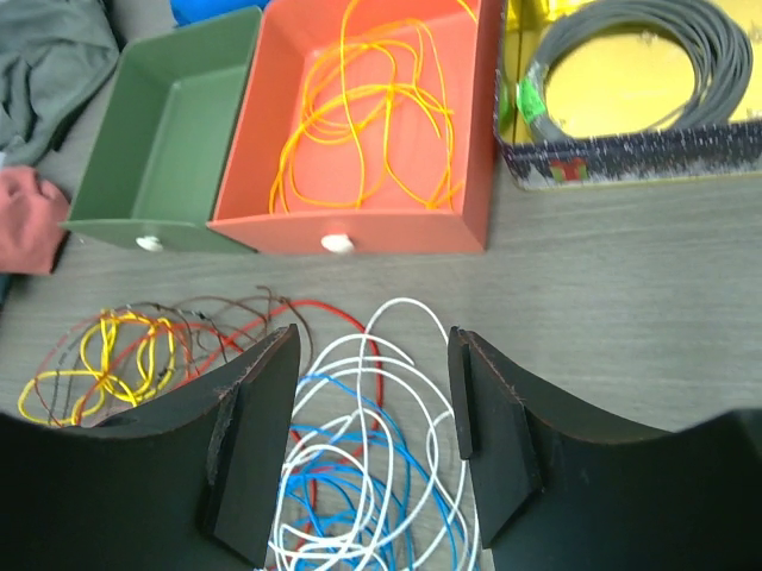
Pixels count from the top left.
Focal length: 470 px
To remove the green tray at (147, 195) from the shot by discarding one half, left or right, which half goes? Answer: Left
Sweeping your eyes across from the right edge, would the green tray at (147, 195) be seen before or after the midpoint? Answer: After
